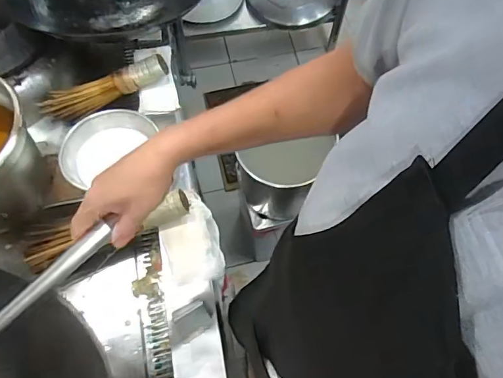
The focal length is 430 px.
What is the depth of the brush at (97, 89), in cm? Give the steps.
Edges: (42, 113), (167, 67)
Physical size across the view ≈ 27.4 cm
Apparent size = √((167 − 42)² + (113 − 67)²) = 133 px
Depth = focal length × physical size / apparent size = 430 × 27.4 / 133 = 88.6 cm
